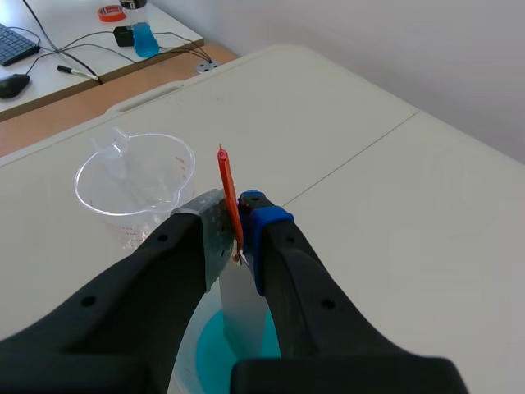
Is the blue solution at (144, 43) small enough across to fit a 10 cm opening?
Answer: Yes.
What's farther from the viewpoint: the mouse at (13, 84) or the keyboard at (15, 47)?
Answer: keyboard
